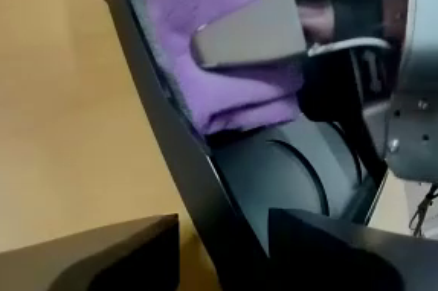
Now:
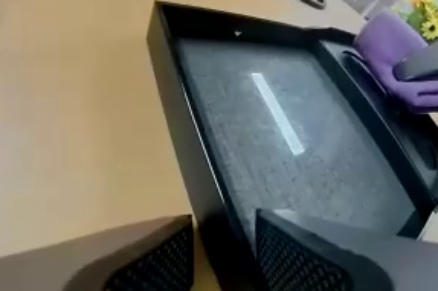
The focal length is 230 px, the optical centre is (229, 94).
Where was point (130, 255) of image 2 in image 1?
on the gripper
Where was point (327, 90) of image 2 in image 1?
hidden
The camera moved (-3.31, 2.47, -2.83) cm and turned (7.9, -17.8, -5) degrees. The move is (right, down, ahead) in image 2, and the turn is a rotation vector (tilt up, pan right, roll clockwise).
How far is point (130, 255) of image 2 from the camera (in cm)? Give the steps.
Match in image 1: it moves with the camera, so can't triangulate
Estimated depth ≈ 6.5 cm
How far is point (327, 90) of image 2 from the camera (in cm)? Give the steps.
Match in image 1: hidden, so can't triangulate
Estimated depth ≈ 23.2 cm
